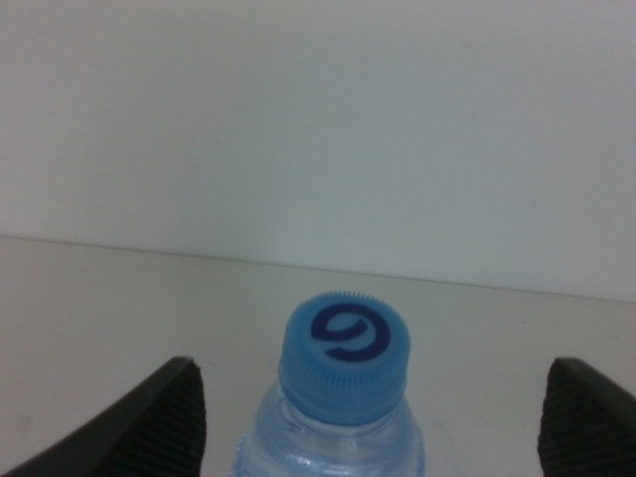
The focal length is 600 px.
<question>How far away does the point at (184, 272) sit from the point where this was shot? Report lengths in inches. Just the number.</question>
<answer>15.6</answer>
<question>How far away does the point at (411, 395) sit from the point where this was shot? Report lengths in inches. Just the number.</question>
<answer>13.0</answer>
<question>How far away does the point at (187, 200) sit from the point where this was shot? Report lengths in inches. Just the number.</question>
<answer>15.2</answer>
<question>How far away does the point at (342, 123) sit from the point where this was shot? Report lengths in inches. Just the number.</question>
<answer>13.5</answer>
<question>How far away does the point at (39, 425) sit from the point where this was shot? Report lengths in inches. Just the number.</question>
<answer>11.9</answer>
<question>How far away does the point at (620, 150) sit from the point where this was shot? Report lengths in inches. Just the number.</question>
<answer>13.1</answer>
